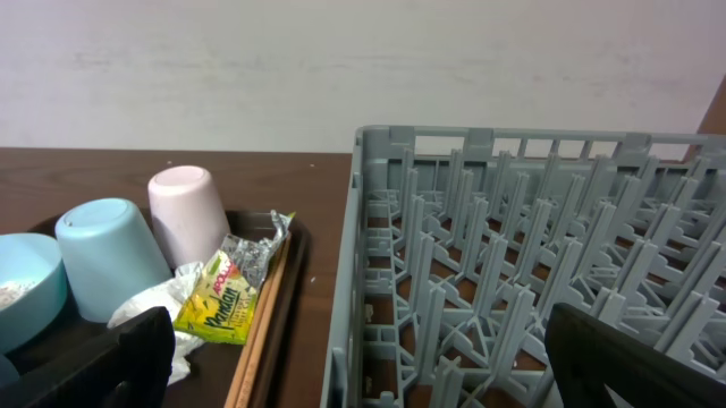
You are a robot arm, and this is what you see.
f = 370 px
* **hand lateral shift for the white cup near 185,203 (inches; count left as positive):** 6.2
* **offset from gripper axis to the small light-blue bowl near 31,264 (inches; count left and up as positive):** (12.0, -4.7)
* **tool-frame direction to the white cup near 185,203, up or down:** down
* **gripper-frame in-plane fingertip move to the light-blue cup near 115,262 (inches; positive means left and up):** (7.5, -3.5)
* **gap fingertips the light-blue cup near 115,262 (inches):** 10.5
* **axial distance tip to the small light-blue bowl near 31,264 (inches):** 8.2
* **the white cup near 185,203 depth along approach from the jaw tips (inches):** 8.9
